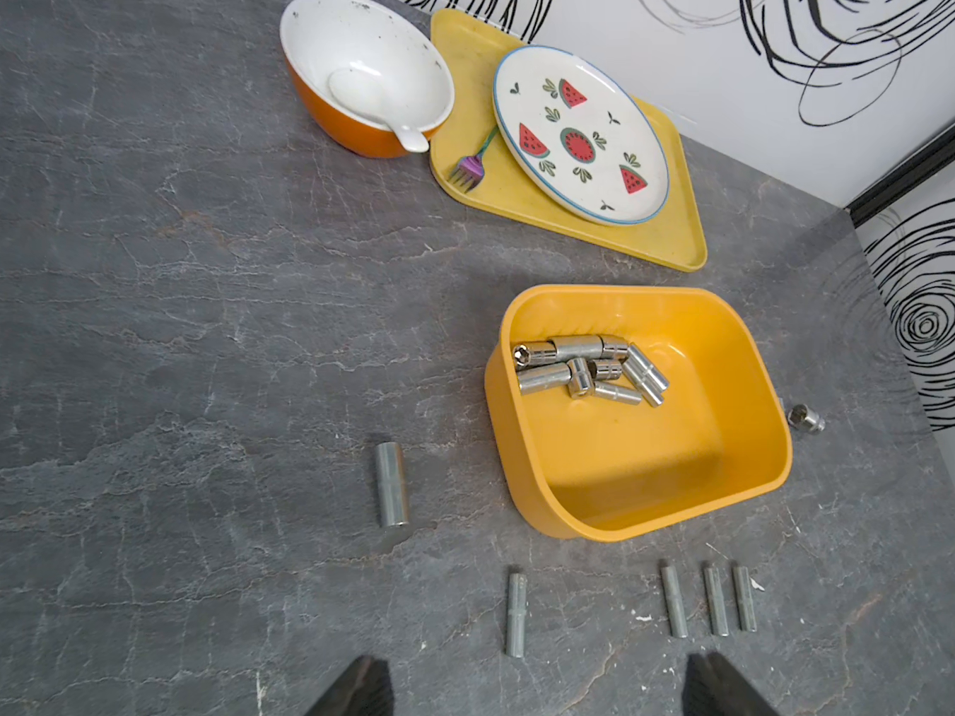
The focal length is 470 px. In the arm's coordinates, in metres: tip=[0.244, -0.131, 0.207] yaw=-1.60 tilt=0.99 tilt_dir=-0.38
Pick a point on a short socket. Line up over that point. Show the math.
Short socket: at (543, 377)
Spot straight below the gripper: (364, 652)
Error right in the image: about 0.101 m
Error up in the image: about 0.172 m
Image right, in the arm's axes = (cos(yaw), sin(yaw)) = (cos(-1.60), sin(-1.60)) = (-0.029, -1.000)
Image up, in the arm's axes = (-sin(yaw), cos(yaw)) = (1.000, -0.029)
Move = error right * image right + error up * image up = 0.101 * (-0.029, -1.000) + 0.172 * (1.000, -0.029) = (0.169, -0.106) m
Target = tip + move = (0.244, -0.131) + (0.169, -0.106) = (0.413, -0.237) m
Distance to move = sqrt(0.169^2 + (-0.106)^2) = 0.199 m
Lined up before moving (within 0.02 m)? 0.199 >= 0.02, so no
